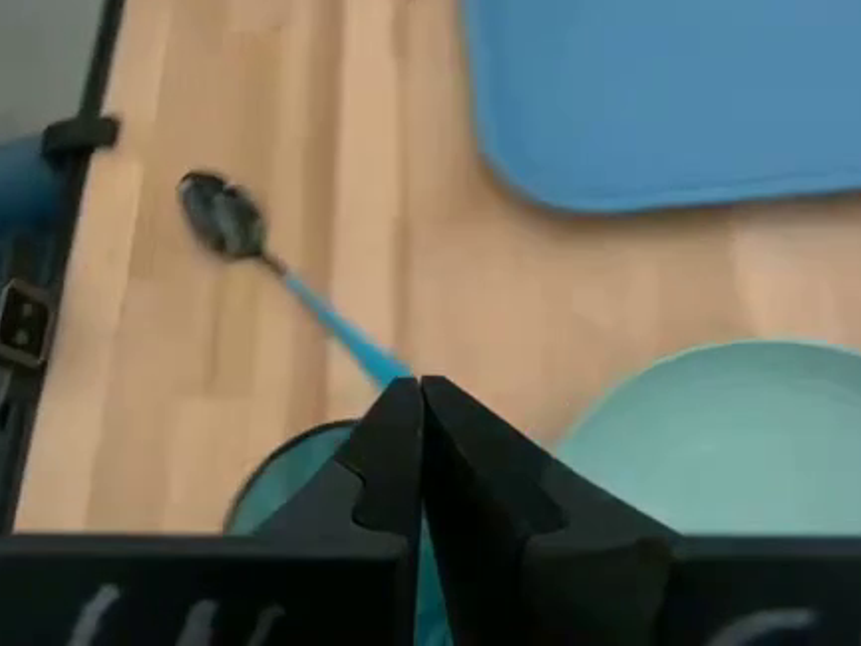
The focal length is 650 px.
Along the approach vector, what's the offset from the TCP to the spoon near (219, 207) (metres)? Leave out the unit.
0.282
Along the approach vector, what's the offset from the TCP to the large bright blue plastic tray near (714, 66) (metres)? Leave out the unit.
0.331
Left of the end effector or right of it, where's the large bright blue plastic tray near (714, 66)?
right
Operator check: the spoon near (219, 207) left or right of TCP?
left
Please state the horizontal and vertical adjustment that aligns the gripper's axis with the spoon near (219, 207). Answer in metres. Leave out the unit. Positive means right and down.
[-0.090, 0.033]
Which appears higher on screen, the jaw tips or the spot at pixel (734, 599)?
the jaw tips
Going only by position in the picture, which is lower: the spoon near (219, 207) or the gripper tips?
the gripper tips
